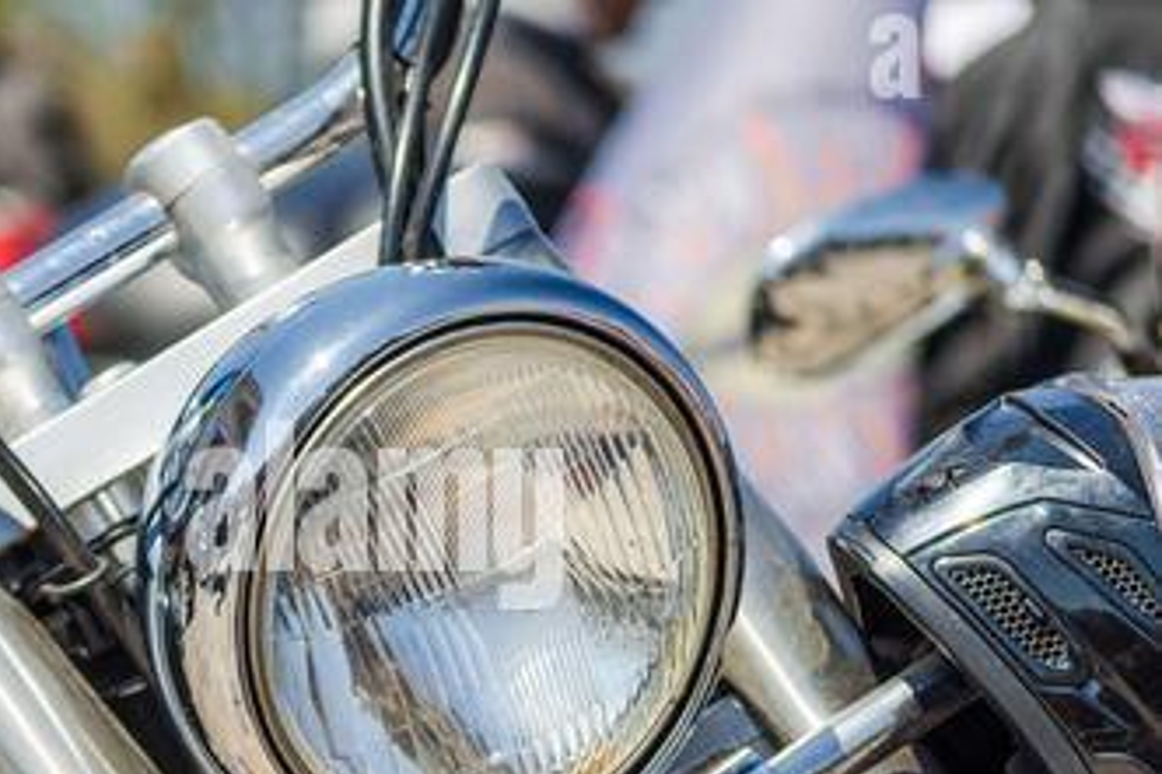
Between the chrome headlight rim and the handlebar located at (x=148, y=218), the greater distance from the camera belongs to the handlebar.
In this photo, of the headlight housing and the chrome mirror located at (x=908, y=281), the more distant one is the chrome mirror.
